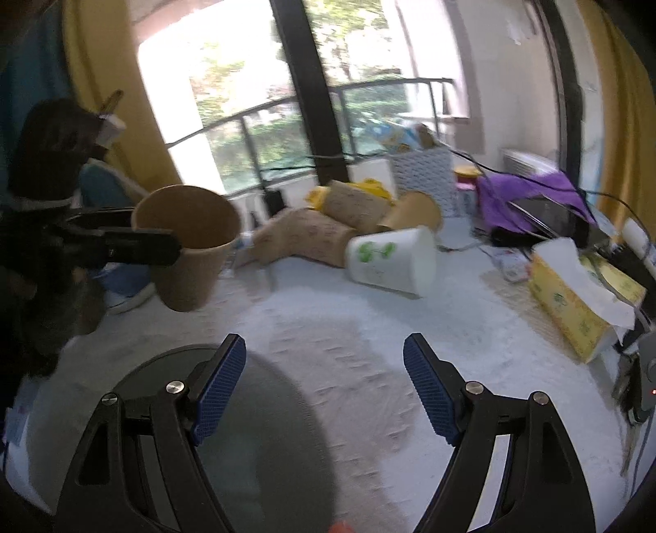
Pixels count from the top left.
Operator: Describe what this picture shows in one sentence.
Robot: A robot gripper with two dark fingers reaches over a cluttered white table with paper cups, a tissue box and a round grey mat, in front of a bright window.
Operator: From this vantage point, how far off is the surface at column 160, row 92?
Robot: 133.5 centimetres.
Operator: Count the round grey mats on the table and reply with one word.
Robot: One
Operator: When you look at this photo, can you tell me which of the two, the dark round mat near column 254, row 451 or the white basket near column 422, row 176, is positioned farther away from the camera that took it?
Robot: The white basket.
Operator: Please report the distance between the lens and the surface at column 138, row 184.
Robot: 37.0 centimetres.
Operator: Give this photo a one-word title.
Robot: Clutter
